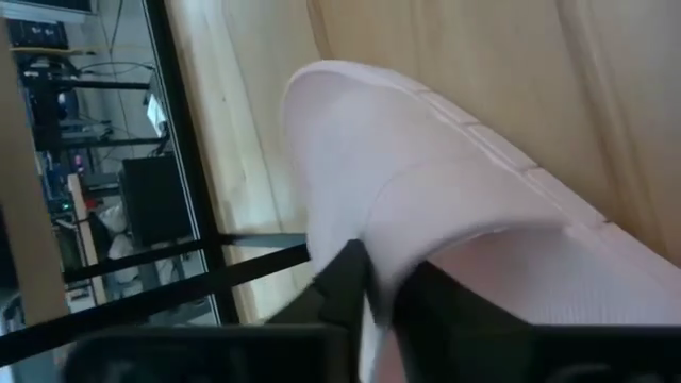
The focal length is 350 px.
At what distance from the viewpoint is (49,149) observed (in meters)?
2.487

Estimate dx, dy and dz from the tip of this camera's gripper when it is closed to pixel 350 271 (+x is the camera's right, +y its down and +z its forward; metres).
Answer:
(-0.008, -0.001, -0.029)

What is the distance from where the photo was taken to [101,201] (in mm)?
2548

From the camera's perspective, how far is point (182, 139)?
36.7 centimetres

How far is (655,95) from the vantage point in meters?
0.099

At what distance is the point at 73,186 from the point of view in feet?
7.730

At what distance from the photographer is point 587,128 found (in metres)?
0.113

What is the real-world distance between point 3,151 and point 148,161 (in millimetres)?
2472

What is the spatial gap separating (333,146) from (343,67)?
3.7 cm

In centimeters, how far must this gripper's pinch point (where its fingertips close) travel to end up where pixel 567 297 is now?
6.7

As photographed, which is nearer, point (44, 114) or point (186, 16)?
point (186, 16)

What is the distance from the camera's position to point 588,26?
4.26 inches

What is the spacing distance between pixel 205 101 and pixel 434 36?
25.9 centimetres

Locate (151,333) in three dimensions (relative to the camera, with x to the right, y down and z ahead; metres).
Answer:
(-0.020, 0.014, 0.035)

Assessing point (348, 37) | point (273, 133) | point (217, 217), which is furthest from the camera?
point (217, 217)

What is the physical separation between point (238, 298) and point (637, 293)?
318 mm

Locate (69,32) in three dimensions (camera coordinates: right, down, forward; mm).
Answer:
(-3150, -1867, 3918)

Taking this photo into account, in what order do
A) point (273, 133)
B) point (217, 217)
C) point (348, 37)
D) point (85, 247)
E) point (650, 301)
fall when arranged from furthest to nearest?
point (85, 247), point (217, 217), point (273, 133), point (348, 37), point (650, 301)

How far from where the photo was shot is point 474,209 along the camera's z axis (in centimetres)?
8.7

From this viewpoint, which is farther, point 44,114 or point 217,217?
point 44,114

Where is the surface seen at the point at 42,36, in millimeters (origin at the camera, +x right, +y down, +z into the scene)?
(-3371, -1767, 3814)

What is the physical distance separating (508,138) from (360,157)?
2.31 inches

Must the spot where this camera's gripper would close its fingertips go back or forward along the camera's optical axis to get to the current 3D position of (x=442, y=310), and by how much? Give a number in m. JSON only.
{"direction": "back", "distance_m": 0.046}

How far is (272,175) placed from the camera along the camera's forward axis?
0.266 metres

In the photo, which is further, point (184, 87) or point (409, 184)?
point (184, 87)

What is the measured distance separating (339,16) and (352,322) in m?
0.174

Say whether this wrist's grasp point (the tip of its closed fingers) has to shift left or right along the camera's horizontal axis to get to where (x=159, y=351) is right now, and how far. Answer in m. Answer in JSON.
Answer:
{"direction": "left", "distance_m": 0.029}
